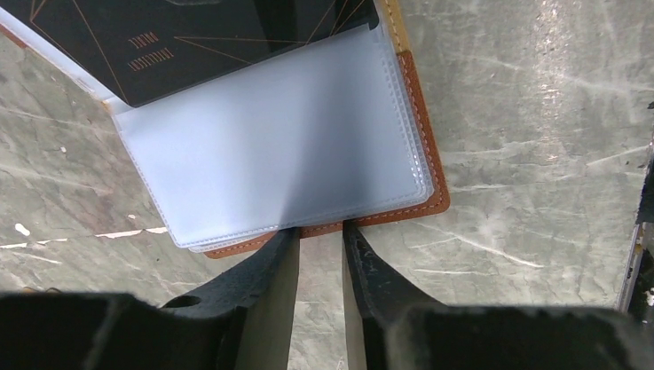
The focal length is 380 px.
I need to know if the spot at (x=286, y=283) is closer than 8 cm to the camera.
Nope.

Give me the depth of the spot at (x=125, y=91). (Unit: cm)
11.6 cm.

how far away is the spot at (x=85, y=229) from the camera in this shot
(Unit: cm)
17.4 cm.

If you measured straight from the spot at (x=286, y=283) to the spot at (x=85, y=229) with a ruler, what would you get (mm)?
117 mm.

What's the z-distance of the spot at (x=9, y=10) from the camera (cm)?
9.7 cm.

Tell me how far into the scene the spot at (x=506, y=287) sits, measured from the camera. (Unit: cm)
15.7 cm.

